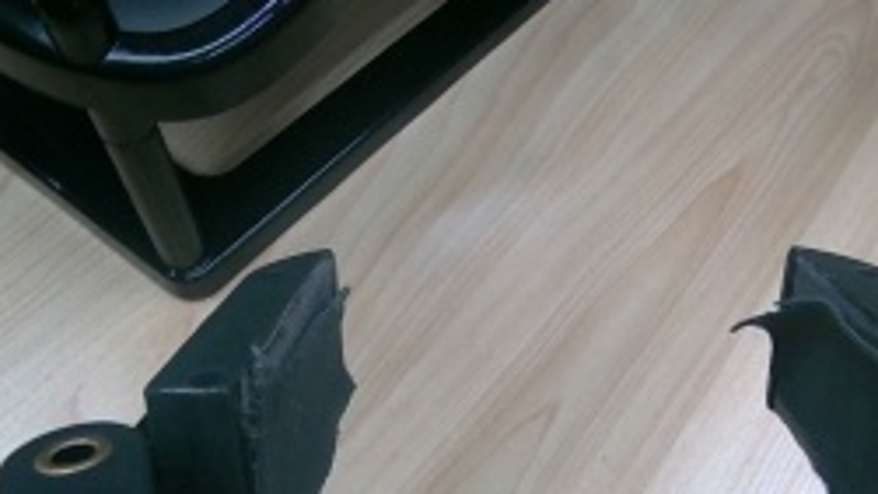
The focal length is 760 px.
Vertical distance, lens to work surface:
10 inches
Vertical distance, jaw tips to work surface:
6 inches
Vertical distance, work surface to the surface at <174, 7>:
4 inches
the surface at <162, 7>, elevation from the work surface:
4 inches
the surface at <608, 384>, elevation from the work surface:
0 inches
